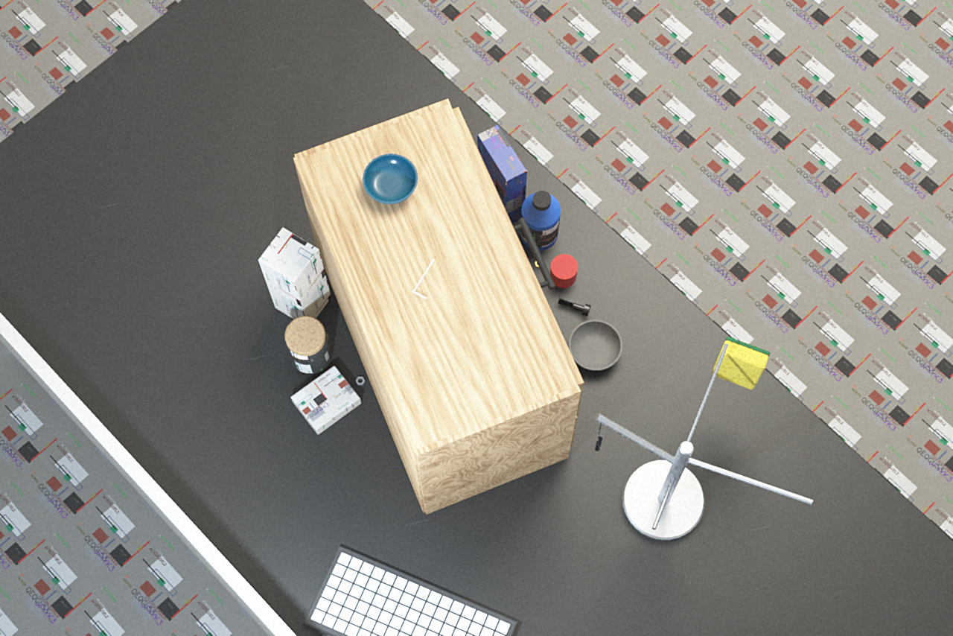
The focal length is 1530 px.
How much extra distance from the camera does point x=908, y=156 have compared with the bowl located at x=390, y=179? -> Approx. 1.17 metres.
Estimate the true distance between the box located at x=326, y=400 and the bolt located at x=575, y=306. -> Approx. 0.44 metres.
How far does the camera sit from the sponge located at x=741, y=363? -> Approx. 2.24 metres.
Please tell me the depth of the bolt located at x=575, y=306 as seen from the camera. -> Approx. 2.52 metres.
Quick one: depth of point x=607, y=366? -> Approx. 2.47 metres.
